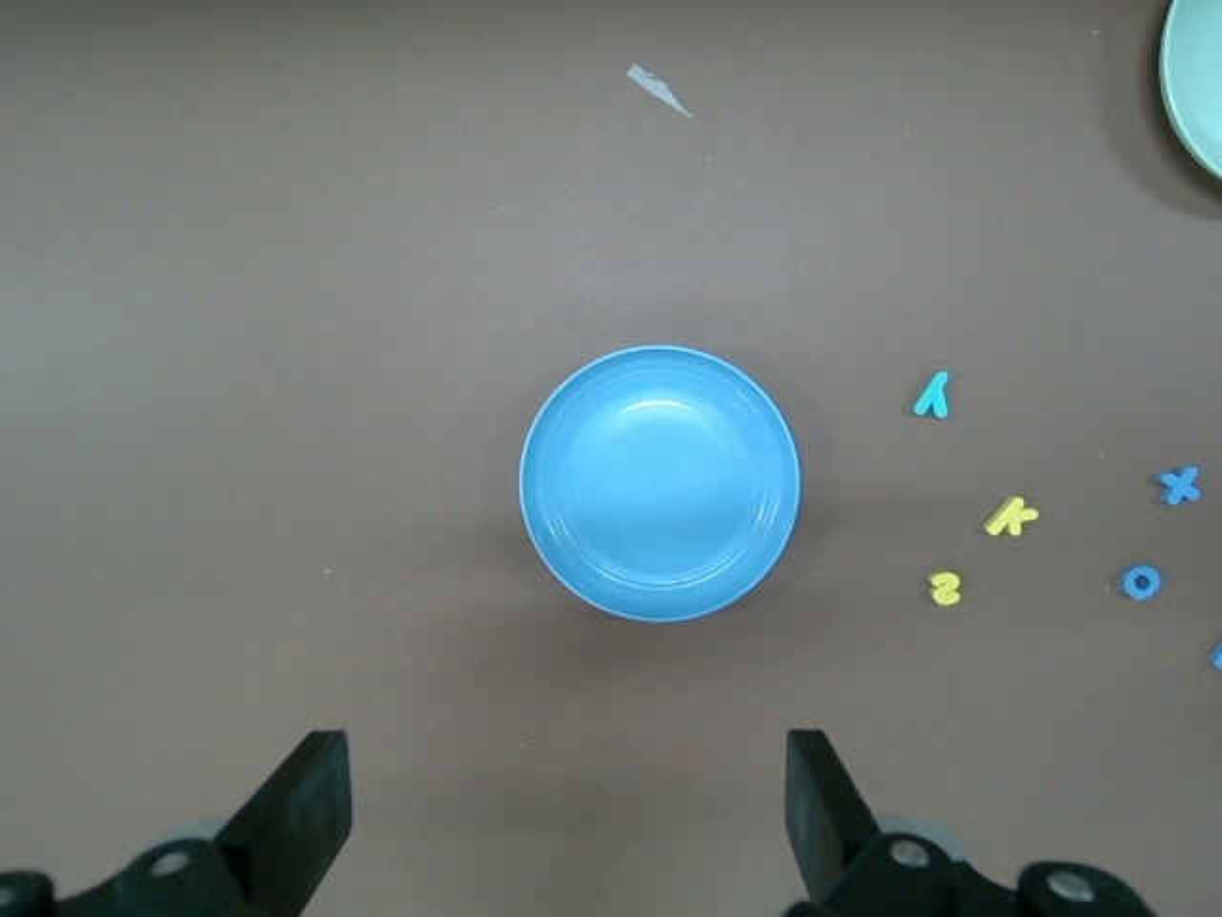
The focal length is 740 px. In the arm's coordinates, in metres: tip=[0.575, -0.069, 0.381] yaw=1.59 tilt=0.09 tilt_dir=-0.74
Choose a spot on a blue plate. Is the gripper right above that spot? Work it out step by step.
Blue plate: pixel (659, 478)
Where the gripper would land: (636, 470)
Error right in the picture ≈ 0.017 m
Error up in the picture ≈ -0.006 m
Picture right, in the arm's axes = (cos(yaw), sin(yaw)) = (cos(1.59), sin(1.59)) = (-0.019, 1.000)
Picture up, in the arm's axes = (-sin(yaw), cos(yaw)) = (-1.000, -0.019)
Move = error right * picture right + error up * picture up = 0.017 * (-0.019, 1.000) + (-0.006) * (-1.000, -0.019) = (0.006, 0.017) m
Goal = tip + move = (0.575, -0.069) + (0.006, 0.017) = (0.581, -0.052) m
Distance to move = sqrt(0.006^2 + 0.017^2) = 0.018 m
Lined up (within 0.02 m)? 0.018 < 0.02, so yes
